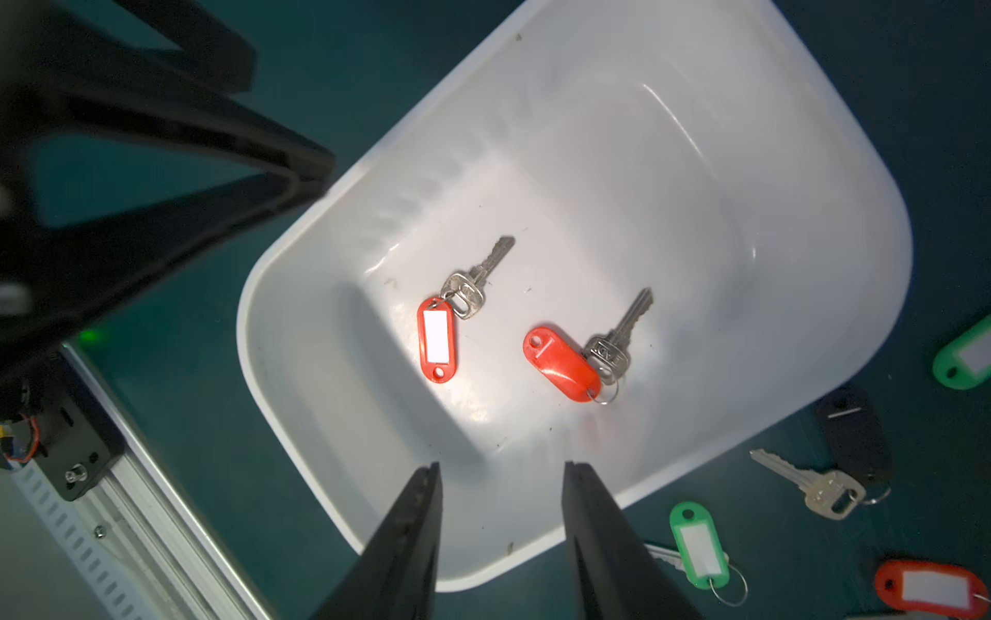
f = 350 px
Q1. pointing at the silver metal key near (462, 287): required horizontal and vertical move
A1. 2.4 cm left, 0.3 cm up

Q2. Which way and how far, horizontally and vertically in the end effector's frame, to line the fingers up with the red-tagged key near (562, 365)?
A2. 3.2 cm right, 2.8 cm down

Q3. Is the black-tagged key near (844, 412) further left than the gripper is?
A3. No

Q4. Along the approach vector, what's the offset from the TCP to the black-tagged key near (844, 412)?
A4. 7.2 cm

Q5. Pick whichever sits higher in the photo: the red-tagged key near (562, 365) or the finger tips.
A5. The red-tagged key near (562, 365)

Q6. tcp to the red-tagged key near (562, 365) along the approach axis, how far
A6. 9.4 cm

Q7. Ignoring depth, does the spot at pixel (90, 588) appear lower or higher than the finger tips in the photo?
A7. Lower

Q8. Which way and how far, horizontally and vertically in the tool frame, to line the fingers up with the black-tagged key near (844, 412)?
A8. 17.2 cm right, 3.9 cm down

